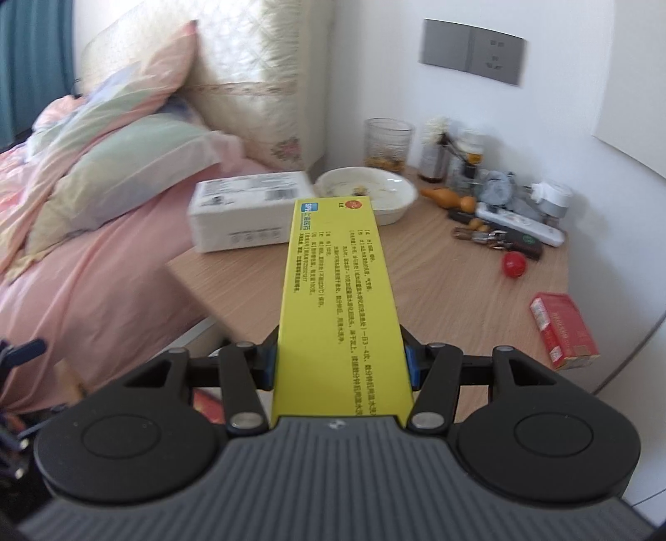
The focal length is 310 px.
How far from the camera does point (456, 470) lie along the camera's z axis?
0.136 feet

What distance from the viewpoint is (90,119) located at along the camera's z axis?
1.278 ft

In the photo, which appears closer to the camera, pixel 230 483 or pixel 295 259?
pixel 230 483

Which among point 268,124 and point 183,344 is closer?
point 183,344

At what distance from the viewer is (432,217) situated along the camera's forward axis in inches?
16.17

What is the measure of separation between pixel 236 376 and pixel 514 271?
12.58 inches

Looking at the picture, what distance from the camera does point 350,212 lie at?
7.05 inches

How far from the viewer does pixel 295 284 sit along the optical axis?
0.457ft

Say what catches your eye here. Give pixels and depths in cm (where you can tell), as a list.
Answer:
- patterned glass (388,143)
- white tissue pack (249,210): 30.0 cm
- white dish (369,193)
- white remote (520,222): 38.6 cm
- red ball (515,265): 30.4 cm

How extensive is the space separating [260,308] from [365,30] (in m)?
0.51

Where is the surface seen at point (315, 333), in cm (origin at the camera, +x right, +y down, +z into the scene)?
(-0.9, 3.0, 11.9)

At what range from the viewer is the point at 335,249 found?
0.516ft

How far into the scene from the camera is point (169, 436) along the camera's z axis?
4.6cm

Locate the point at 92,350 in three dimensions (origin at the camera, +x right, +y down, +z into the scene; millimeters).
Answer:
(-326, 124, 298)

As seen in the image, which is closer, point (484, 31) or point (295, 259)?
point (295, 259)

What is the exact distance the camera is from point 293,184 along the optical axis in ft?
1.09

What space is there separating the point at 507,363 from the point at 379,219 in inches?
11.99

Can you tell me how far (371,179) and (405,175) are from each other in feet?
0.33
